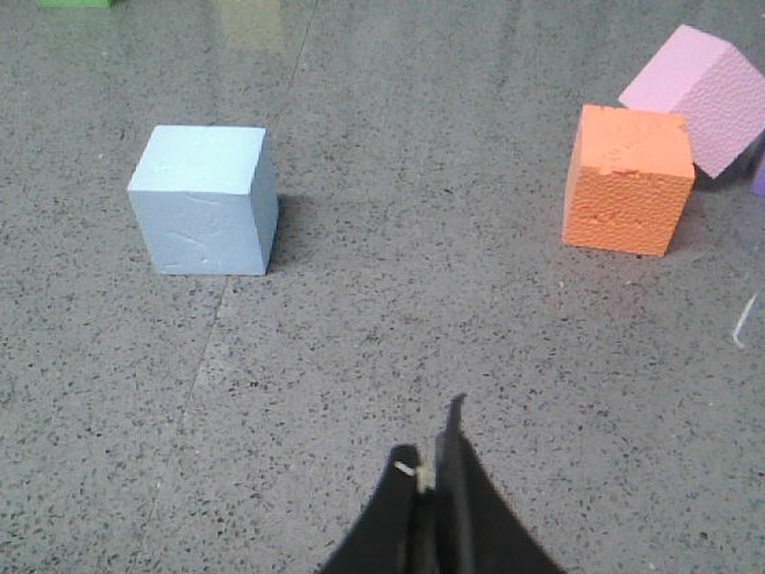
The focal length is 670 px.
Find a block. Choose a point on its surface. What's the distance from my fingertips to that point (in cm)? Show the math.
Where the fingertips would meet: at (437, 494), depth ≈ 11.7 cm
Block: at (698, 78), depth ≈ 39.1 cm
Ahead = object depth − fingertip depth = 39.1 − 11.7 = 27.4 cm
Right of the fingertips ≈ 15.8 cm
Down from the fingertips ≈ -16.6 cm
Total distance = √(ahead² + right² + down²) = √(27.4² + 15.8² + (-16.6)²) = 35.7 cm
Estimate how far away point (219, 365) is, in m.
0.336
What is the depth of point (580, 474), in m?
0.301
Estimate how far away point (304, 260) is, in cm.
39.0
